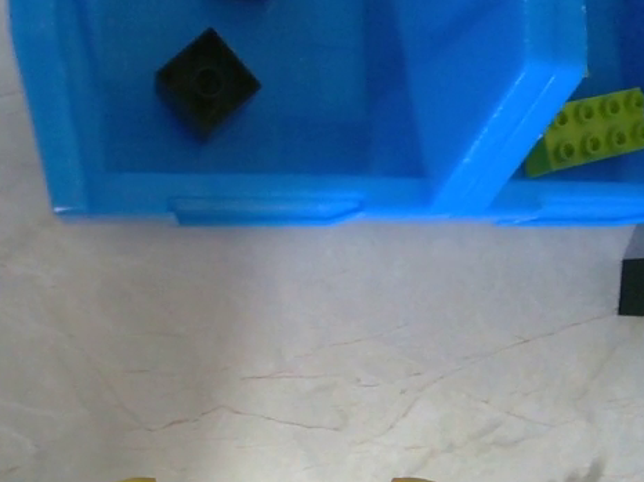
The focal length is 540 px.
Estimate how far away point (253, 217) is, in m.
0.220
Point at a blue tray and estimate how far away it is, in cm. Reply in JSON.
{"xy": [413, 83], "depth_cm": 22.7}
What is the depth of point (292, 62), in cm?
25.3
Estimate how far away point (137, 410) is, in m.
0.244
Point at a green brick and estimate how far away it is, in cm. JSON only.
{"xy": [599, 127], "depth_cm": 27.3}
